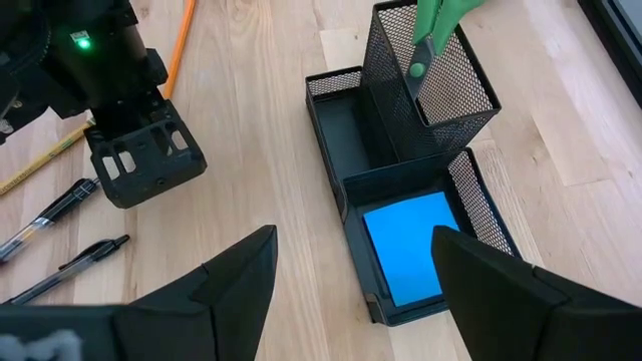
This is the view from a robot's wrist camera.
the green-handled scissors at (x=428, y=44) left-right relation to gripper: Right.
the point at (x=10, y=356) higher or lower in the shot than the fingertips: Lower.
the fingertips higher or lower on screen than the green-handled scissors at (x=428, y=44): Lower.
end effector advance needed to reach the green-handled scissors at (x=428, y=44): 16 centimeters.
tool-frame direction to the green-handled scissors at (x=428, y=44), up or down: Up.
